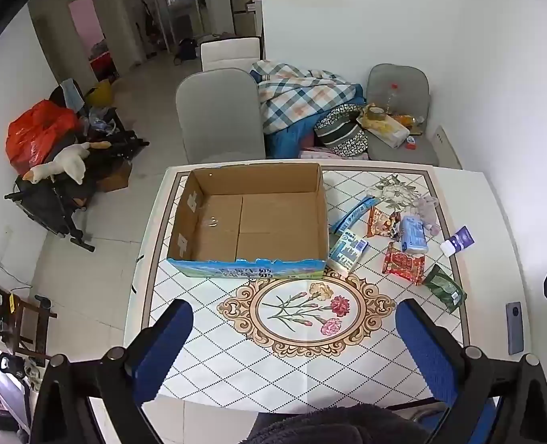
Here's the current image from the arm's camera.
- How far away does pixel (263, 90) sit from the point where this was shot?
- 1032 millimeters.
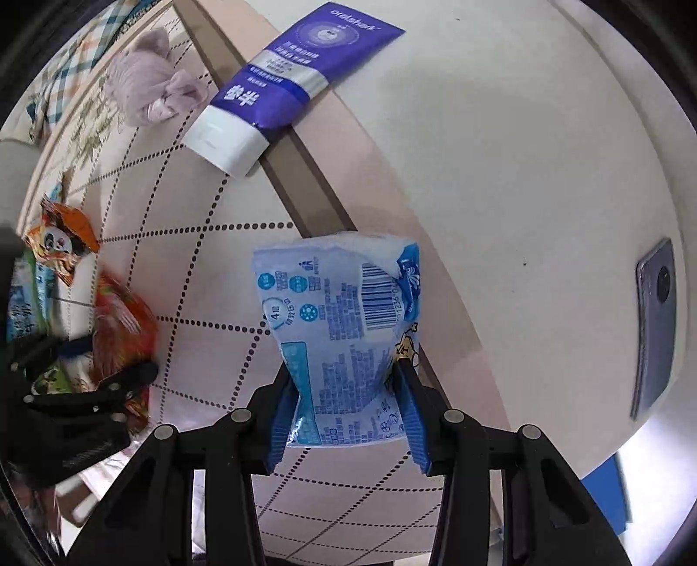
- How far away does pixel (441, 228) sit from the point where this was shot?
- 119 millimeters.
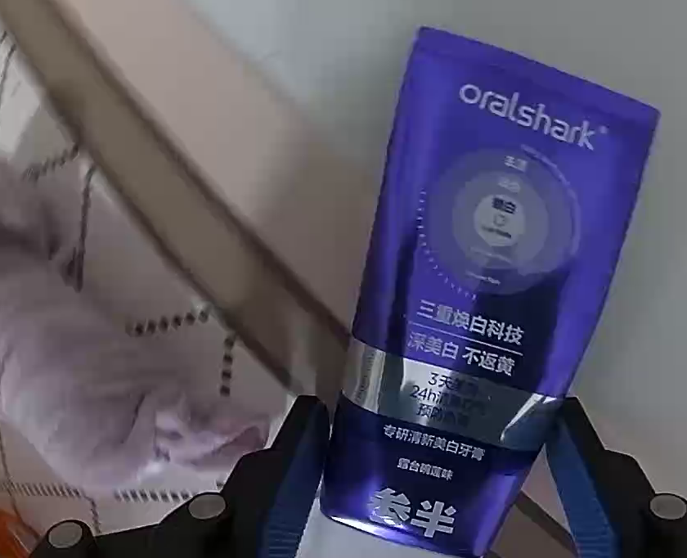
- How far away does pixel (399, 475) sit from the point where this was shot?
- 100 millimeters.
